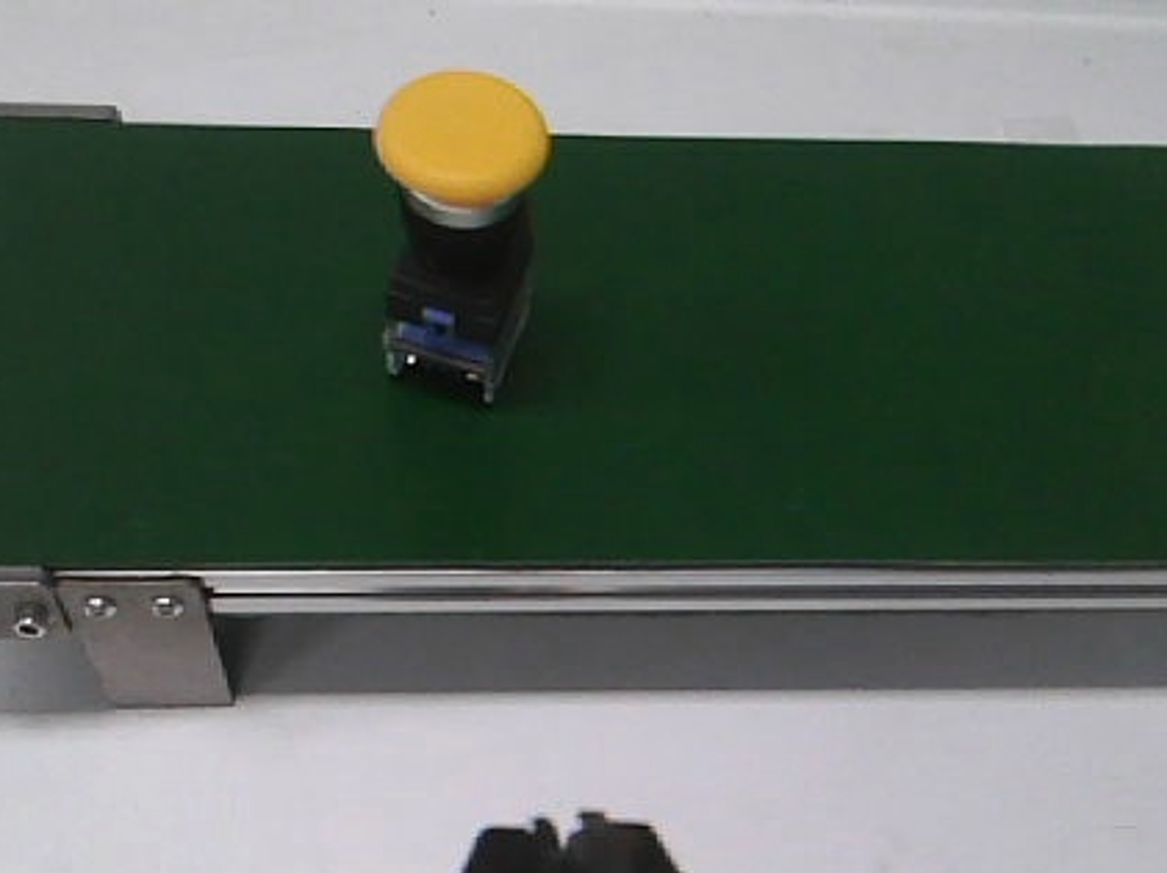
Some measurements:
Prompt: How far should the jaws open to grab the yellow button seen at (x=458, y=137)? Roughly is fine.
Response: 4 centimetres.

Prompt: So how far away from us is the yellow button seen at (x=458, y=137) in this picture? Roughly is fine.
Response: 30 centimetres.

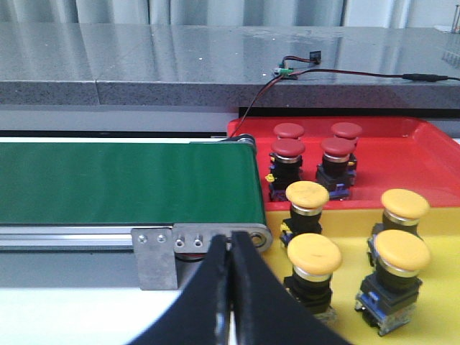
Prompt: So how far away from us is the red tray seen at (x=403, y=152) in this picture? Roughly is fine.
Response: 55 centimetres.

